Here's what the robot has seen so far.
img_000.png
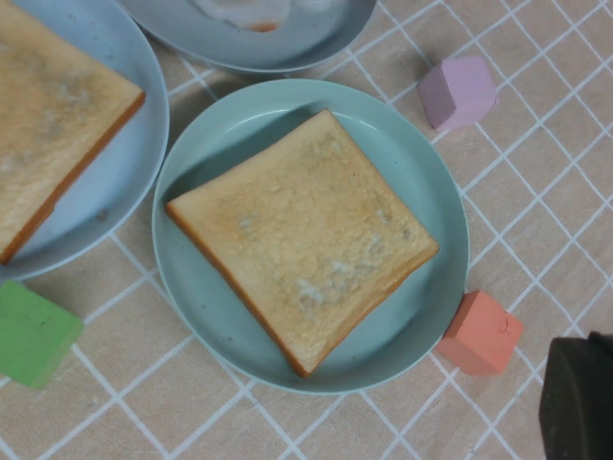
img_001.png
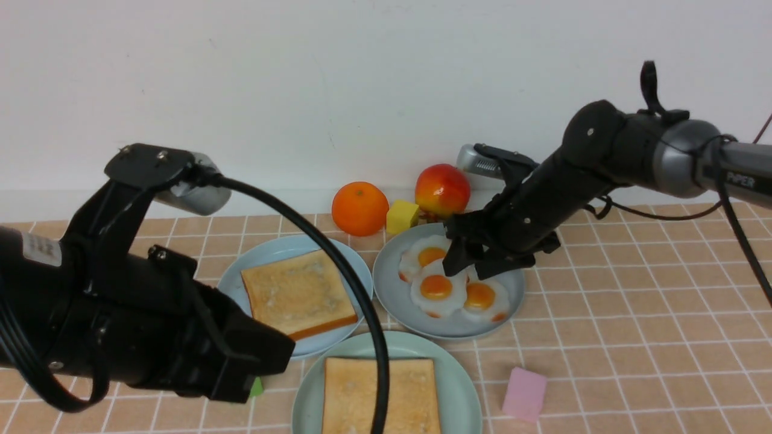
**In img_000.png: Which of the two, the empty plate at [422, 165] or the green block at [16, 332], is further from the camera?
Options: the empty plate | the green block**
the empty plate

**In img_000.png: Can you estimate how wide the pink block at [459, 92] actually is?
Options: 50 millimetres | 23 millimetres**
50 millimetres

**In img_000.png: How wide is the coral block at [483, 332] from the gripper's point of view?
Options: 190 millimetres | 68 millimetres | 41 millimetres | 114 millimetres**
41 millimetres

